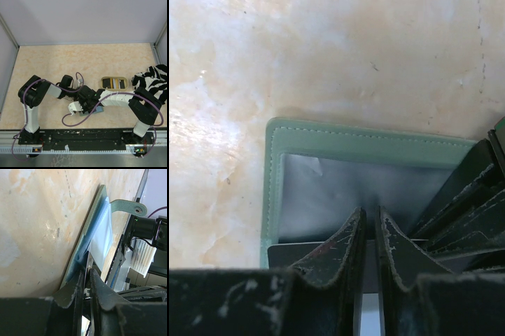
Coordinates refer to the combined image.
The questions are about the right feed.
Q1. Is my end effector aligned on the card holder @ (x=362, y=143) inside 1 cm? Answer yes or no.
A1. no

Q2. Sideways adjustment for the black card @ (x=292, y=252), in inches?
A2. 1.5 in to the left

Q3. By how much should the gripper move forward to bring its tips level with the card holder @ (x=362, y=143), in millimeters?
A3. 18 mm

